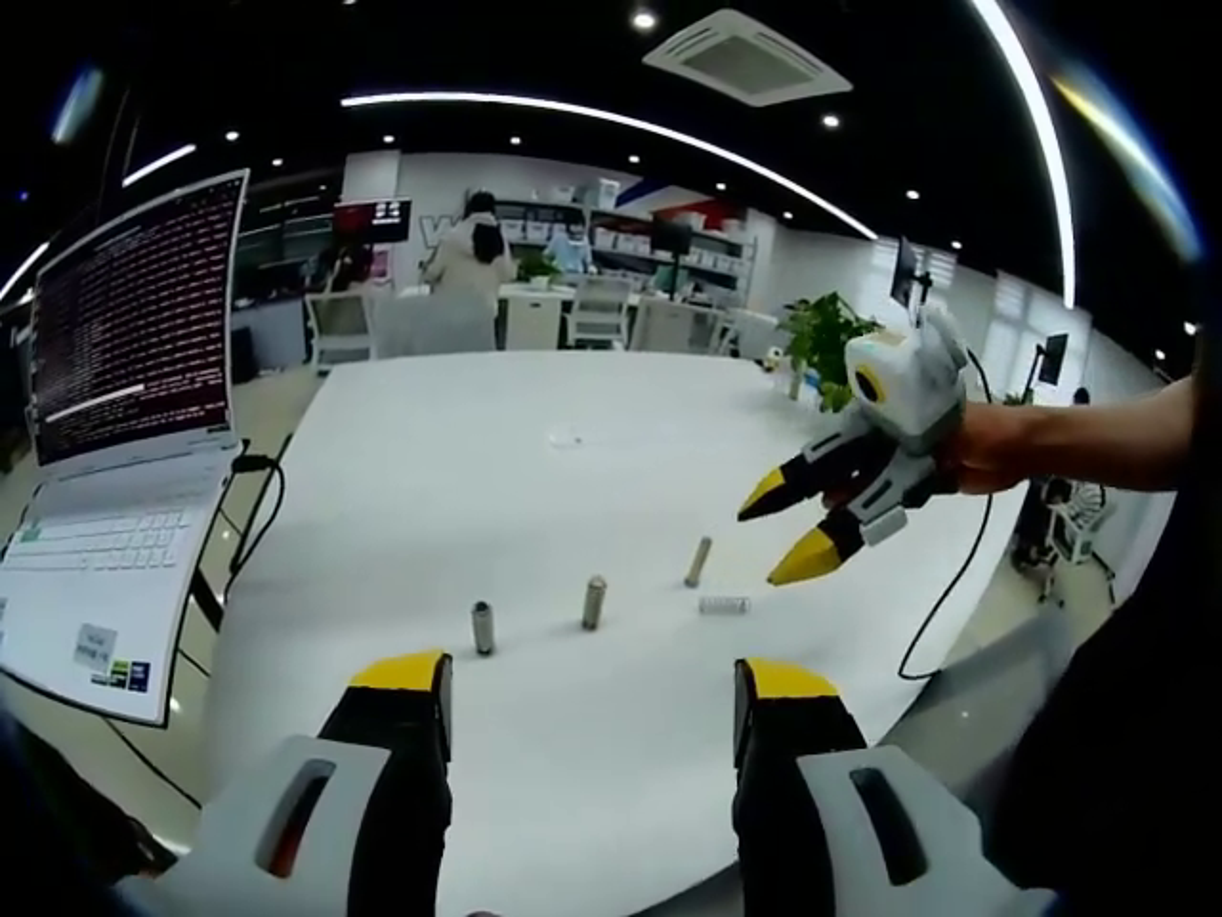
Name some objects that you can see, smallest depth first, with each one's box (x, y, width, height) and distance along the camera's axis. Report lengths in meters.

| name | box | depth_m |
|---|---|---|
| small metal cylinder | [472, 602, 23, 53] | 0.270 |
| small metal cylinder | [582, 575, 25, 55] | 0.317 |
| green potted plant | [781, 292, 99, 121] | 0.768 |
| white office chair | [376, 292, 120, 67] | 1.179 |
| black monitor | [890, 237, 28, 72] | 1.469 |
| white office chair | [304, 290, 74, 84] | 1.905 |
| black monitor | [332, 201, 80, 44] | 2.361 |
| white office chair | [504, 292, 57, 60] | 2.842 |
| white office chair | [567, 277, 65, 73] | 3.003 |
| green potted plant | [517, 250, 44, 38] | 3.341 |
| black monitor | [651, 216, 42, 44] | 3.695 |

